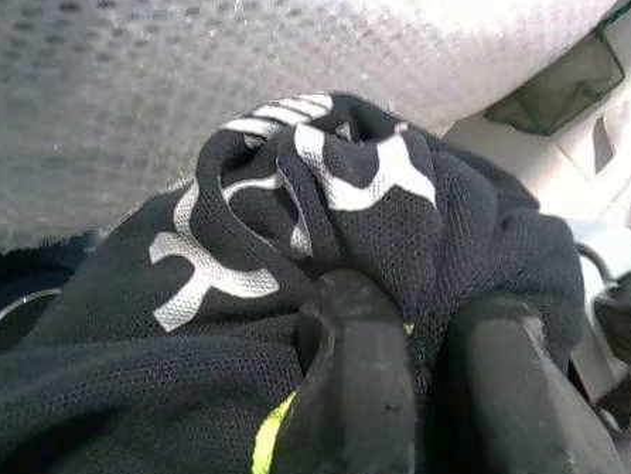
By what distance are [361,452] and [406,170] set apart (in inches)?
2.08

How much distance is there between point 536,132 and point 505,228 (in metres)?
0.394

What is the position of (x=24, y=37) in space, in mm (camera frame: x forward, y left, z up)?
(142, 67, 46)

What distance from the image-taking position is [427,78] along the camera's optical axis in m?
0.250

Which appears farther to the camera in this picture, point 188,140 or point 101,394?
point 188,140

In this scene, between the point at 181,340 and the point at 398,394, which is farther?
the point at 181,340

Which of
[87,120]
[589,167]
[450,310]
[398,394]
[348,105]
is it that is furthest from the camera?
[589,167]

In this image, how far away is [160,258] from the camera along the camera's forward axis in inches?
4.25

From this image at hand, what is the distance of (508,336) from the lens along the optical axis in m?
0.069

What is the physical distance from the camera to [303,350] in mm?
90

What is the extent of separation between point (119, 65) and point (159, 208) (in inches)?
2.56

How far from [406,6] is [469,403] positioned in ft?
0.529

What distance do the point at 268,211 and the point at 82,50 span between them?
0.080 m

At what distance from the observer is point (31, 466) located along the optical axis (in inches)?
3.24

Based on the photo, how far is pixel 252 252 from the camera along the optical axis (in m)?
0.103

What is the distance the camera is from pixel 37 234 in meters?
0.209

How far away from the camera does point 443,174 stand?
9.8 cm

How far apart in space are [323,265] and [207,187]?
27 mm

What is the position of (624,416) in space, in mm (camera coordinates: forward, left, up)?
(157, -89, -52)

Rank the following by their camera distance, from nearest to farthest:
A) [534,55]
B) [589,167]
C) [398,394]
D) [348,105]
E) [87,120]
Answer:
[398,394] → [348,105] → [87,120] → [534,55] → [589,167]

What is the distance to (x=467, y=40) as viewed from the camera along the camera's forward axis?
0.235 metres

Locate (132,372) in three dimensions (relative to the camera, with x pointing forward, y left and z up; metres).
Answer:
(0.083, 0.026, -0.019)

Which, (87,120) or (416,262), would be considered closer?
(416,262)
